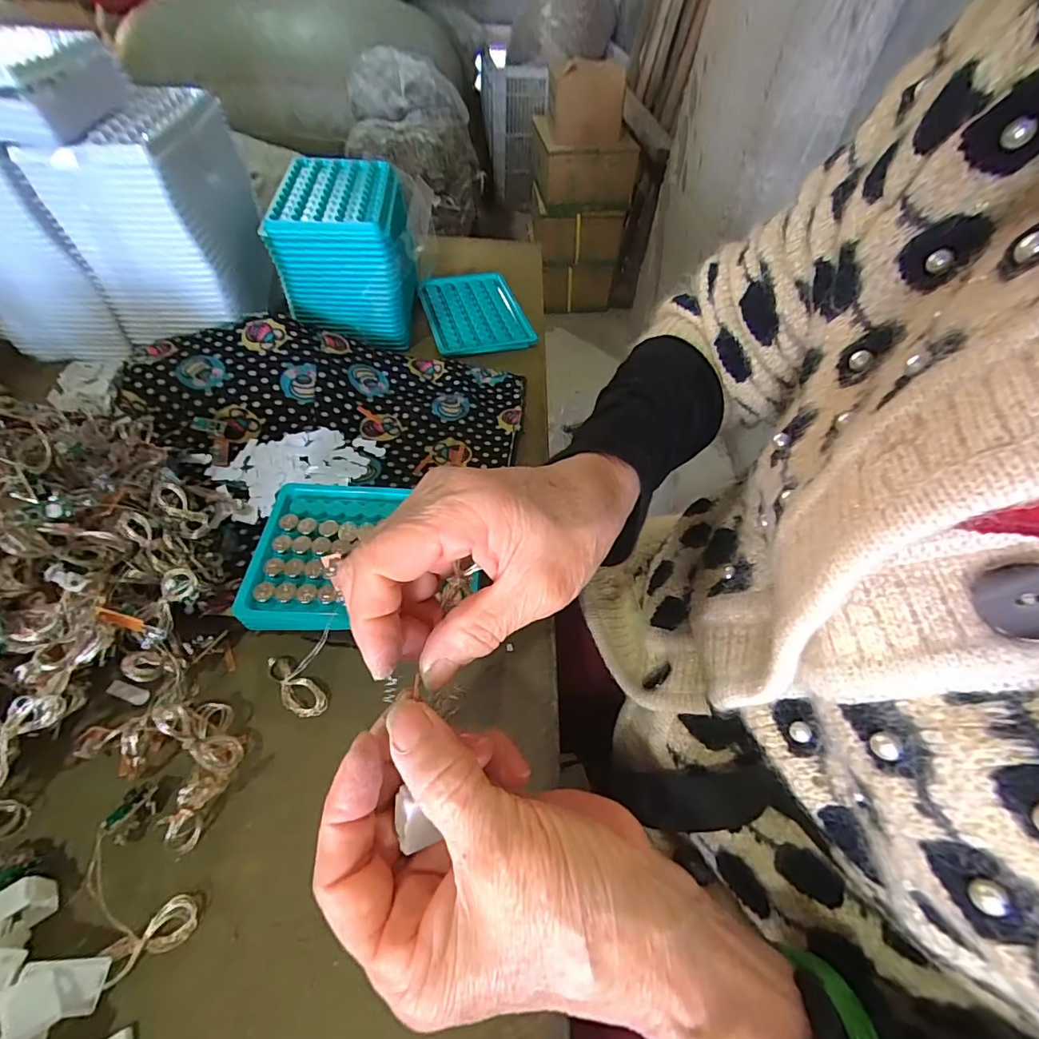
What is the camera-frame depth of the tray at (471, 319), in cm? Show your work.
Edge pixels: (420, 285), (537, 342)
Real size parallel to the image plane ≈ 13.2 cm
Size in pixels = √((537 - 420)² + (342 - 285)²) = 130 px
Focal length ≈ 490 px
Depth = focal length · real size / size in pixels = 490 · 13.2 / 130 = 49.8 cm
